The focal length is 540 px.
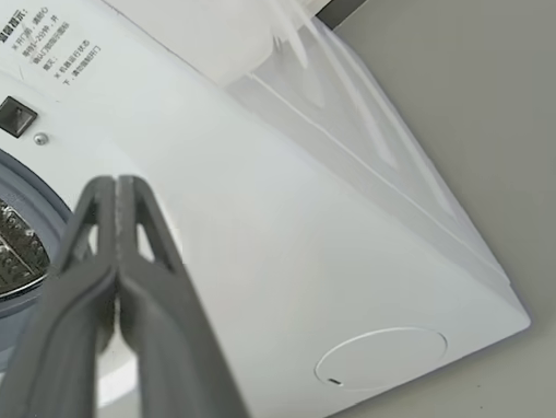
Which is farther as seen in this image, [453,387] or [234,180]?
[453,387]

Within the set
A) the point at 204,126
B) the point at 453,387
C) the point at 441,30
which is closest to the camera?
the point at 204,126

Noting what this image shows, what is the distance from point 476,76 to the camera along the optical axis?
29.19 inches

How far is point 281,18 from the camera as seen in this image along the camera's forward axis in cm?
61.6

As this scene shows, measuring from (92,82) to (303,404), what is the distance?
43.2 centimetres

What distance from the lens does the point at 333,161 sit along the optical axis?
15.22 inches

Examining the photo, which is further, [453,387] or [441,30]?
[441,30]

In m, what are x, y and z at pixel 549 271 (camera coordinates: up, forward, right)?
(-0.055, 0.591, 0.240)

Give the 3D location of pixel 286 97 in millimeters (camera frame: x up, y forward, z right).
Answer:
(78, 394, 5)

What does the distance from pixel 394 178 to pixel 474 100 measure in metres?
0.289

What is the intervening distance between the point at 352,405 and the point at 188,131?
0.434m

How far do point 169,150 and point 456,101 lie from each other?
51.3 cm

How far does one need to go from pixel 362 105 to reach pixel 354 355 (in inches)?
10.26

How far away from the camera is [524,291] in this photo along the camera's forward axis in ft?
1.962

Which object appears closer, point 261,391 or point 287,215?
point 287,215

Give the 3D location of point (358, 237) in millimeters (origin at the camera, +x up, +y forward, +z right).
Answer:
(-19, 416, 53)

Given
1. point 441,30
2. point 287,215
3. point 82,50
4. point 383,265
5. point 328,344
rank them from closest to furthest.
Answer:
point 82,50 < point 287,215 < point 383,265 < point 328,344 < point 441,30

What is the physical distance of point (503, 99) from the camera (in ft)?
2.311

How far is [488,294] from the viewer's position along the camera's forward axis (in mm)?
507

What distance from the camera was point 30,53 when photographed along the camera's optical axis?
9.92 inches

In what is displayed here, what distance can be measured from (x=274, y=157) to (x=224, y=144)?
33 mm

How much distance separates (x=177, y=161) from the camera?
32.7 cm

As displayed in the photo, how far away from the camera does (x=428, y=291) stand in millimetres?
483
